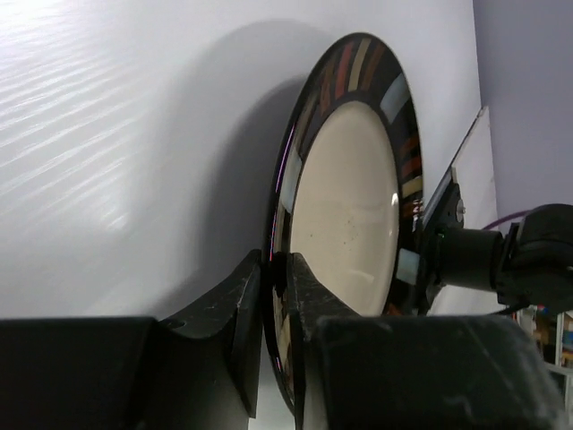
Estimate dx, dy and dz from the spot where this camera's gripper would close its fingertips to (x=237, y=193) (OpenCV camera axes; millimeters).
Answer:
(-19, -29, 19)

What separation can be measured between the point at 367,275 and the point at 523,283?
15.8 centimetres

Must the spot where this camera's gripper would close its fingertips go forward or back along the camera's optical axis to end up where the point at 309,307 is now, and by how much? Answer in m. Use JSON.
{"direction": "back", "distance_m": 0.064}

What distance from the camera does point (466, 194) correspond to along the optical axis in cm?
46.7

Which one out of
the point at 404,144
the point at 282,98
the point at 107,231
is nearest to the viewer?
the point at 107,231

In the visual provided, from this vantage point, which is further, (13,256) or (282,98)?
(282,98)

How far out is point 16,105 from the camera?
0.10 m

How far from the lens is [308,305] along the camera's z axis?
8.7cm

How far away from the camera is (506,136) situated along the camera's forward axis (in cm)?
55.2

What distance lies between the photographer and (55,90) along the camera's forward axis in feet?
0.36

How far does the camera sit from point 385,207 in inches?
10.02

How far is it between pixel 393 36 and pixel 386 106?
100 millimetres

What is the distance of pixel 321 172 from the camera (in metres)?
0.18

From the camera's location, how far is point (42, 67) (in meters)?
0.10

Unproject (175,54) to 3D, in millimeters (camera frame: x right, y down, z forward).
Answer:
(-45, -66, 139)

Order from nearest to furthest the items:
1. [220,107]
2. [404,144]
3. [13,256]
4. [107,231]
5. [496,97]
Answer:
1. [13,256]
2. [107,231]
3. [220,107]
4. [404,144]
5. [496,97]

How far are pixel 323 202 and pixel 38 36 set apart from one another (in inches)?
5.36

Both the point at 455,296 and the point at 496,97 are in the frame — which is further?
the point at 496,97

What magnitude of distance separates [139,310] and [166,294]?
0.039 ft

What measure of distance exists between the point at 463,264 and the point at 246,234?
258 millimetres

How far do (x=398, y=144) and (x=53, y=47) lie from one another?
20.8 centimetres

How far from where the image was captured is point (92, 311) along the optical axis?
121 mm

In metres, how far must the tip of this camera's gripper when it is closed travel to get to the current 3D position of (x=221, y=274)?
0.03

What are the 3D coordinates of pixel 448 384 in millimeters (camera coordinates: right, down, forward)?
(14, 14, 30)

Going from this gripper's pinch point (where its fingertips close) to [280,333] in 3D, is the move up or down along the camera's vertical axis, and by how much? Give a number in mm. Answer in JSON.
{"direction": "down", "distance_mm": 27}

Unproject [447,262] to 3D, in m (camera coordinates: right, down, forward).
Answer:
(0.160, 0.042, 0.353)
